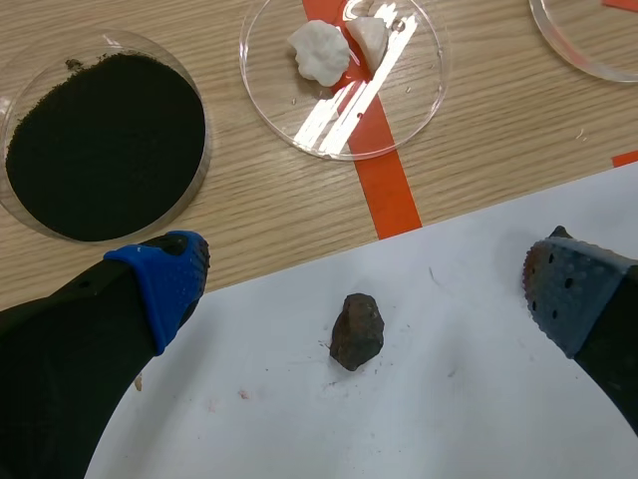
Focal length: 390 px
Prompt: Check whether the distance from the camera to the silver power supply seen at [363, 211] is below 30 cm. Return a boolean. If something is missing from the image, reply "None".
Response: None

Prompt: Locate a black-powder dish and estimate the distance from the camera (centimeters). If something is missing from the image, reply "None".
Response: [105, 145], 16.2 cm

